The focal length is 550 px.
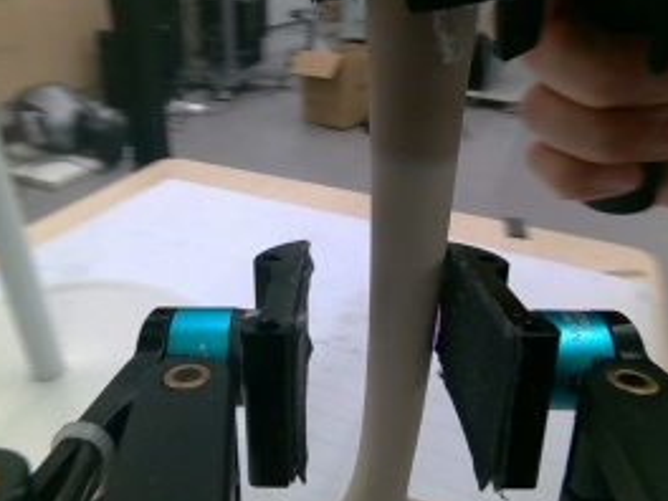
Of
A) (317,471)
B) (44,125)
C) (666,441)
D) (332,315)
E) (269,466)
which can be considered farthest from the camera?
(44,125)

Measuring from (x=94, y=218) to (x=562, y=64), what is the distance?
0.48 metres

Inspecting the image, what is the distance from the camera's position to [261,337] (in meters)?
0.08

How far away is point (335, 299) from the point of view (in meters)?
0.43

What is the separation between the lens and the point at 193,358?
74 millimetres

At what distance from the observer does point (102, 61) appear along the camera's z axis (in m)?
3.31

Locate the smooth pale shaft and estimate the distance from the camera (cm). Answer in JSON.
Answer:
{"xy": [406, 274], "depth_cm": 10.1}

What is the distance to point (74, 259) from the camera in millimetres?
469

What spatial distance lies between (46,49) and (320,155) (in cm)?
162.8

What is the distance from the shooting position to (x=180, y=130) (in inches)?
120.62

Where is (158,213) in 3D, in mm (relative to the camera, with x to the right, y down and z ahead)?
(-177, -37, 549)

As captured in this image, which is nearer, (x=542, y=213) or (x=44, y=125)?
(x=542, y=213)

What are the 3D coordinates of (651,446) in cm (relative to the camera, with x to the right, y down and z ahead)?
(3.5, 2.2, 6.1)

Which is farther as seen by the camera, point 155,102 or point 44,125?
point 44,125

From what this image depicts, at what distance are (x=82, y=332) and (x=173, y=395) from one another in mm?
334

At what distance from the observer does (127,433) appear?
0.199 ft

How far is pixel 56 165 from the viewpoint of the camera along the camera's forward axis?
235.8cm

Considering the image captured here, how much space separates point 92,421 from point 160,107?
149.2cm
